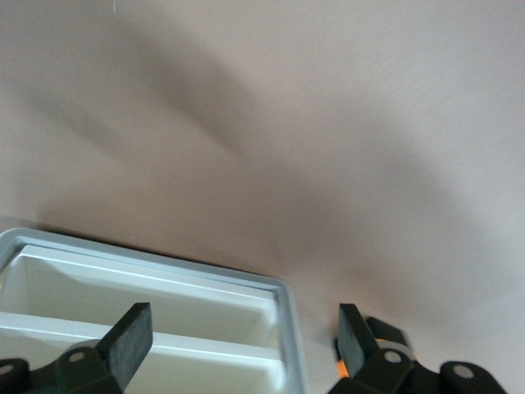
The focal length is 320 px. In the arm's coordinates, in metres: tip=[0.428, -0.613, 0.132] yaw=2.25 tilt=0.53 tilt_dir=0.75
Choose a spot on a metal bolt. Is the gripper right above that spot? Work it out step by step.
Metal bolt: at (462, 371)
Where the gripper would land: (245, 179)
Gap right in the picture ≈ 0.068 m
Gap up in the picture ≈ 0.048 m (as if seen from straight overhead; perspective puts the point's pixel below the landing spot)
Picture right, in the arm's axes = (cos(yaw), sin(yaw)) = (cos(2.25), sin(2.25)) = (-0.628, 0.778)
Picture up, in the arm's axes = (-sin(yaw), cos(yaw)) = (-0.778, -0.628)
Move = gap right · picture right + gap up · picture up = 0.068 · (-0.628, 0.778) + 0.048 · (-0.778, -0.628) = (-0.080, 0.023) m
New position = tip + move = (0.428, -0.613) + (-0.080, 0.023) = (0.348, -0.590) m
Length of the move = √((-0.080)² + 0.023²) = 0.083 m
Lined up (within 0.02 m)? 0.083 ≥ 0.02, so no
